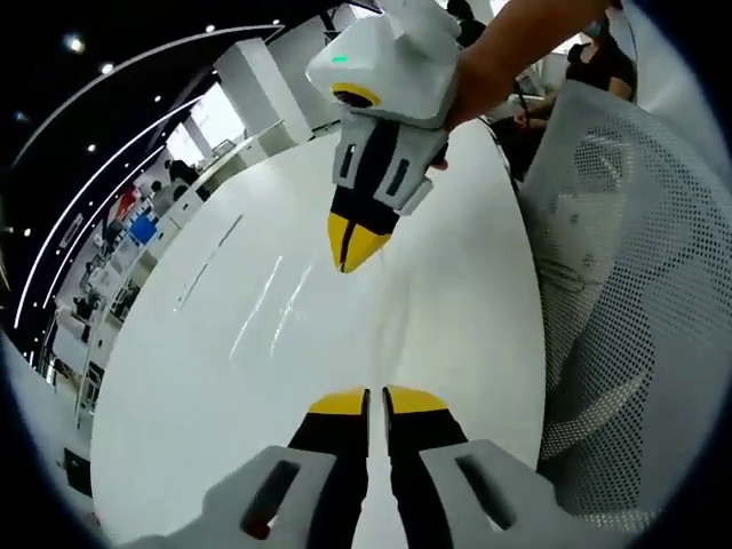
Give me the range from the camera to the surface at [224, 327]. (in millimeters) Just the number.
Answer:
300
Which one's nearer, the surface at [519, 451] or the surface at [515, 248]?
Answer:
surface at [519, 451]
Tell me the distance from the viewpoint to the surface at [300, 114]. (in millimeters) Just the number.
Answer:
3433
